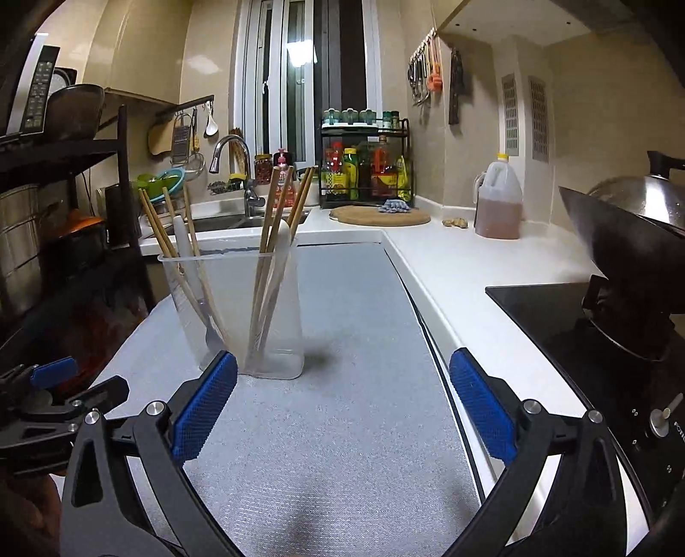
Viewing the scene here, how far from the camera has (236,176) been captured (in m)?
1.00

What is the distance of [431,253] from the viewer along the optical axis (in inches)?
20.68

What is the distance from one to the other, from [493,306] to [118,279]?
41.24 inches

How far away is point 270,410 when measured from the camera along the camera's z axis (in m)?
0.24

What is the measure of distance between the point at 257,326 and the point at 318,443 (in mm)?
135

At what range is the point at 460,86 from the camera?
617 mm

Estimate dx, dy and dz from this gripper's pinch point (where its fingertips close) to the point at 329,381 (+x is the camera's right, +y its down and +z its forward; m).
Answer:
(-0.016, 0.078, 0.154)

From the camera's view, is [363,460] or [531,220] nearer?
[363,460]

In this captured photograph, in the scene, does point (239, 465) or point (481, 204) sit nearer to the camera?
point (239, 465)

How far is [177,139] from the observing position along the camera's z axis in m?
1.05

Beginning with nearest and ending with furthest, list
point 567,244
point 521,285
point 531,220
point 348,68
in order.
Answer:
point 521,285, point 567,244, point 531,220, point 348,68

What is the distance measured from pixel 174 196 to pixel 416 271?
1176 mm

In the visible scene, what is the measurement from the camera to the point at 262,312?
259 millimetres

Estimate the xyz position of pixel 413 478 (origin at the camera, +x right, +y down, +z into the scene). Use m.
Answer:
(0.059, 0.165, 0.167)

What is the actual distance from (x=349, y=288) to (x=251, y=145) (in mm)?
1162

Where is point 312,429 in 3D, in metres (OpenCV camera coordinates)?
(-0.029, 0.143, 0.223)

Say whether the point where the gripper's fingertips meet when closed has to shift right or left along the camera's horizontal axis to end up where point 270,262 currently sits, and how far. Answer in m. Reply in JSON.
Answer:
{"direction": "left", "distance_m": 0.067}

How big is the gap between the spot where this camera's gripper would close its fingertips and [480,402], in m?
0.07

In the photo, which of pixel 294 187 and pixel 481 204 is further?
pixel 294 187

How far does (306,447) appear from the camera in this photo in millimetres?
203

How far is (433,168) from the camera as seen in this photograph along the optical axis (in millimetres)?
848

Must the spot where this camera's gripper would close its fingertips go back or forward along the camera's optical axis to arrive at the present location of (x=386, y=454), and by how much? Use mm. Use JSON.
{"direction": "forward", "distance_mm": 64}

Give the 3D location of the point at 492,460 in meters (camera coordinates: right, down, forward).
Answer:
(0.123, 0.148, 0.151)

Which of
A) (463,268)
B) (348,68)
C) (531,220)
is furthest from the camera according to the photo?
(348,68)

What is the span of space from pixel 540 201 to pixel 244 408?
935 millimetres

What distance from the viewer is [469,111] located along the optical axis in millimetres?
661

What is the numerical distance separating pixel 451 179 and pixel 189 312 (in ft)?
2.68
